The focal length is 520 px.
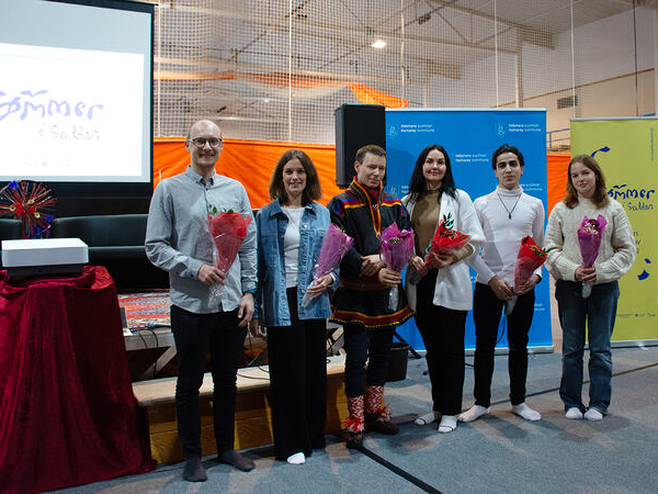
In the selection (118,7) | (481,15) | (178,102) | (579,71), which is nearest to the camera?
(118,7)

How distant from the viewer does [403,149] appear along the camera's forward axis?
14.4 ft

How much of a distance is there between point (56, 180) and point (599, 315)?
13.1 feet

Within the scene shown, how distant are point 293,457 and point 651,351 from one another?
3.52 m

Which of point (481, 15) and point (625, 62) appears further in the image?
point (625, 62)

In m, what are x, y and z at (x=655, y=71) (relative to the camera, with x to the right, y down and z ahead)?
(7.21, -3.87, 11.52)

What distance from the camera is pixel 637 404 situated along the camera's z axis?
3074 mm

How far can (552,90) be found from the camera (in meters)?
10.6

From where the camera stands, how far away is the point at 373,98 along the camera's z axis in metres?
7.68

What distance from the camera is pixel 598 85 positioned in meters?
12.1

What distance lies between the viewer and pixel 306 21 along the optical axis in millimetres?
7252

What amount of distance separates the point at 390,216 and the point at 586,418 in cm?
156

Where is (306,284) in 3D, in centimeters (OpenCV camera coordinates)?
(-10, 17, 235)

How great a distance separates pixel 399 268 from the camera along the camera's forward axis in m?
2.48

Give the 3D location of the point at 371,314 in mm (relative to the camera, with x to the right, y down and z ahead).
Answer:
(204, 325, 2522)

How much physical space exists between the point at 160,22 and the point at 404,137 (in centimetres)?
362

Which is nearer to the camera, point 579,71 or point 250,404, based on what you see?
point 250,404

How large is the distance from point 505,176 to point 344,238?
115 cm

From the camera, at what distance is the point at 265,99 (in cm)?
716

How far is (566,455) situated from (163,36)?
240 inches

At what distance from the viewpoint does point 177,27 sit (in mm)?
6328

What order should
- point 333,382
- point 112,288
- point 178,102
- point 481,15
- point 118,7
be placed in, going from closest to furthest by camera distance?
1. point 112,288
2. point 333,382
3. point 118,7
4. point 178,102
5. point 481,15

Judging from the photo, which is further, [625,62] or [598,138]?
[625,62]
